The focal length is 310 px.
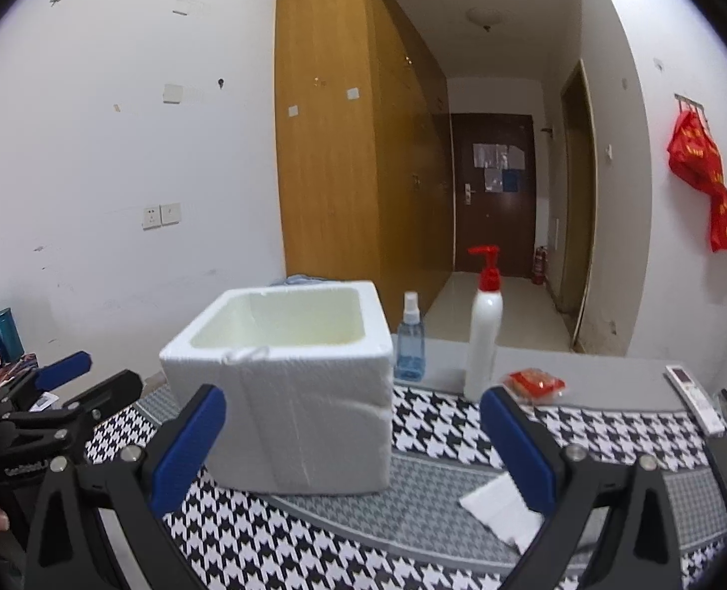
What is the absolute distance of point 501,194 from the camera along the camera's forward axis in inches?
130.73

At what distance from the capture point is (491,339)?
1.133 ft

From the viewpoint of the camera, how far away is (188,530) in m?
0.187

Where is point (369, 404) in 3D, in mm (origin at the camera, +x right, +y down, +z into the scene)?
(5, 80, 214)

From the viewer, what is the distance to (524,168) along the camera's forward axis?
10.145ft

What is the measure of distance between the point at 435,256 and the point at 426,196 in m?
0.635

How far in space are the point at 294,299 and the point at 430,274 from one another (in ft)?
7.753

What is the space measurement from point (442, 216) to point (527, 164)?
1.411 m

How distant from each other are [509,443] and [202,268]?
4.490 ft

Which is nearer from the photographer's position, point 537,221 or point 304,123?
point 304,123

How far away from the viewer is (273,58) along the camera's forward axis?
1.337 metres

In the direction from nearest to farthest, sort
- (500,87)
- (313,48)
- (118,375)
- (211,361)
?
(118,375) < (211,361) < (313,48) < (500,87)

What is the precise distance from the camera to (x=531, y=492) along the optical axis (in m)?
0.064

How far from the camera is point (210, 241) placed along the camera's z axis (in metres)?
1.236

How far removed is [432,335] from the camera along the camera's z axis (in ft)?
7.268

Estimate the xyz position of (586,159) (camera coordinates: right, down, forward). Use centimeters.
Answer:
(191.6, -116.0, 190.8)

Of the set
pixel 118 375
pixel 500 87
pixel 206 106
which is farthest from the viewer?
pixel 500 87

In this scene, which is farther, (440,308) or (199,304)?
(440,308)

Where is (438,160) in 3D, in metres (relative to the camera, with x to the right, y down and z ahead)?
(0.726, -1.286, 2.671)

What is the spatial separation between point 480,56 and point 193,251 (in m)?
3.314

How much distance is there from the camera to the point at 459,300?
2861 mm

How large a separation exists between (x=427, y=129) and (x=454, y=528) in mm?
2607

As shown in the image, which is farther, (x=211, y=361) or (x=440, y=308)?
(x=440, y=308)
